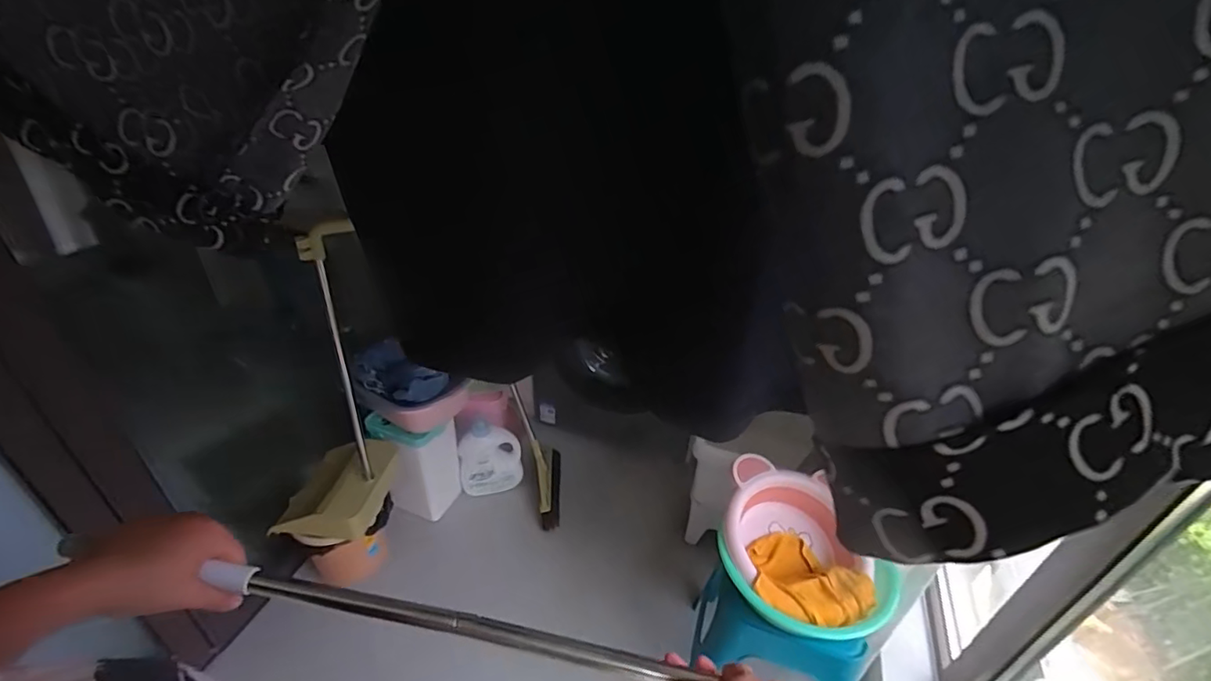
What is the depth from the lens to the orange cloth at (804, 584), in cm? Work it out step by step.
Edge pixels: (747, 546), (866, 616)
Real size parallel to the image plane ≈ 26.5 cm
Size in pixels = √((866 - 747)² + (616 - 546)²) = 138 px
Focal length ≈ 530 px
Depth = focal length · real size / size in pixels = 530 · 26.5 / 138 = 101.8 cm
